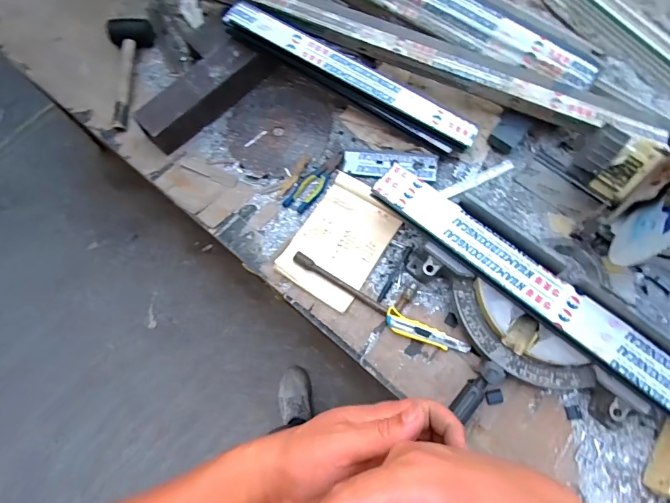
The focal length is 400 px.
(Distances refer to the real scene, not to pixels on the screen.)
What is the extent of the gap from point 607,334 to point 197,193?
842mm

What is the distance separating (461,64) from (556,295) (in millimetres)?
517

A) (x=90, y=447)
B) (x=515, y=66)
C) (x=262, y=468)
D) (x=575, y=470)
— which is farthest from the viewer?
(x=90, y=447)

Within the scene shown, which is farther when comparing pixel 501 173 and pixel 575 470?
pixel 501 173

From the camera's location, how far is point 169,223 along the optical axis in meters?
1.566

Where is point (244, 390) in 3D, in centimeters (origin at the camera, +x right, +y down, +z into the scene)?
(-32.5, 49.9, 144.1)

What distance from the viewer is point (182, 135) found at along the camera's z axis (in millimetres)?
913

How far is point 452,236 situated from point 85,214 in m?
1.472

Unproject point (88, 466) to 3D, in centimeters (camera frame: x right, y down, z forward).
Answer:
(-81.4, 71.1, 133.0)

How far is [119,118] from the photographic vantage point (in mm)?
935

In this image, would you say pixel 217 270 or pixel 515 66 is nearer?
pixel 515 66

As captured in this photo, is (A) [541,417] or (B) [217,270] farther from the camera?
(B) [217,270]

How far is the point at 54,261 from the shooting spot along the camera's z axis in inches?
60.43

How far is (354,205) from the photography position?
2.847 ft

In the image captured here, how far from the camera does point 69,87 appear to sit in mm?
953

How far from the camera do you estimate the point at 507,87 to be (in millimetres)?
840

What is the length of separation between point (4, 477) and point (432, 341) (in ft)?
4.984

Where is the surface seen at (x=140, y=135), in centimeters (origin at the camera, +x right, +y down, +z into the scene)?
(-45.1, -26.8, 93.2)

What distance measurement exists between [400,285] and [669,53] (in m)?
0.888

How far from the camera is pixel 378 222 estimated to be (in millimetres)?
856

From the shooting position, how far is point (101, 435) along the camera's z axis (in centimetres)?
136.7

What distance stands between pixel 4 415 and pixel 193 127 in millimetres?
1292

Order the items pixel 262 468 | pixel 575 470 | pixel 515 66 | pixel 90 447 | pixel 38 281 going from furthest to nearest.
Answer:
pixel 38 281, pixel 90 447, pixel 515 66, pixel 575 470, pixel 262 468
